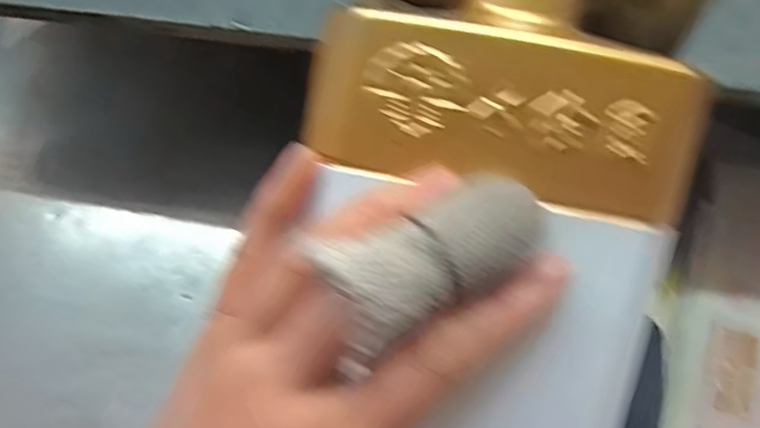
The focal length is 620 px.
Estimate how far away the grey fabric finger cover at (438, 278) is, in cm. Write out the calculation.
Edges: (332, 288), (542, 210)
True size ~ 5.7 cm
Size in pixels = sqrt((542 - 332)**2 + (288 - 210)**2) = 224 px
Depth = focal length * true size / size in pixels = 620 * 5.7 / 224 = 15.8 cm
